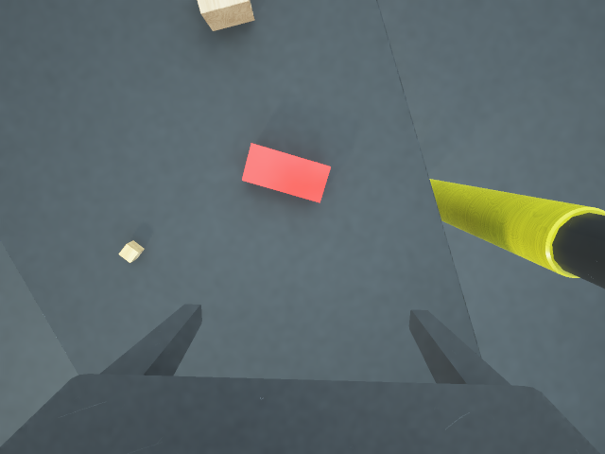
Check whether the distance from the camera to the block at x=285, y=173 exceeds 200 mm. Return a boolean. true
Which of the point at x=9, y=341 and the cube at x=131, y=251 is at the greater distance from the camera? the point at x=9, y=341
Find how much deeper the point at x=262, y=303 is than the point at x=285, y=49 in this image. Roughly is fine. 63 mm
The block at x=285, y=173 to the cube at x=131, y=251, how far? Roughly is fine. 210 mm
